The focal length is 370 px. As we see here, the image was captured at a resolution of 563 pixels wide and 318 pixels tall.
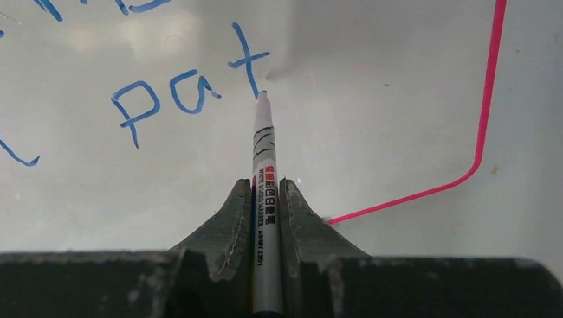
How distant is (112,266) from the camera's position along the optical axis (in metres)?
0.03

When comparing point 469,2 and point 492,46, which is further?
point 492,46

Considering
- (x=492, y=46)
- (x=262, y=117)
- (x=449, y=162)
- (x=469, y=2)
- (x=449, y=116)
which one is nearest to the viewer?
(x=262, y=117)

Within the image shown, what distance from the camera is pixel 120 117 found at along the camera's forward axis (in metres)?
0.21

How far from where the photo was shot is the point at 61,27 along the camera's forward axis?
168 millimetres

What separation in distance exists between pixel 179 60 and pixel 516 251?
0.31m

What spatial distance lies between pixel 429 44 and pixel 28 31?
20.5 centimetres

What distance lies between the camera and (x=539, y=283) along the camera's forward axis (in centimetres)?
3.3

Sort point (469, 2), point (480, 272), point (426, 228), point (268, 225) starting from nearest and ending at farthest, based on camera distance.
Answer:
point (480, 272), point (268, 225), point (469, 2), point (426, 228)

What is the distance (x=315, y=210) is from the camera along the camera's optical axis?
11.67 inches

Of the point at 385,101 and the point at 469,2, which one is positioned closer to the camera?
the point at 469,2

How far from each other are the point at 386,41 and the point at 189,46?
106 millimetres

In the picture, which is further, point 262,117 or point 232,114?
point 232,114

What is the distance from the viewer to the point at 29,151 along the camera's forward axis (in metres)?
0.21

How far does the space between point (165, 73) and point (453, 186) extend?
0.781 ft

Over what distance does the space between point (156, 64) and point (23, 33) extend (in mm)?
61

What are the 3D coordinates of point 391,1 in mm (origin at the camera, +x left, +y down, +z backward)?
(-56, -80, -187)

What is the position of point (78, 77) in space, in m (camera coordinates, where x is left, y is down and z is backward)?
(0.105, -0.042, -0.187)

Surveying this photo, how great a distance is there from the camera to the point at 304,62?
203mm

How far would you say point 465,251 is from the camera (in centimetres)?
32.2

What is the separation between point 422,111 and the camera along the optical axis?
24.3 centimetres

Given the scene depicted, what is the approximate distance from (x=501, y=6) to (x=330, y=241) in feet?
0.61

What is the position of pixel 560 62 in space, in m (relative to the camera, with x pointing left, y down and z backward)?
(-0.239, -0.083, -0.321)
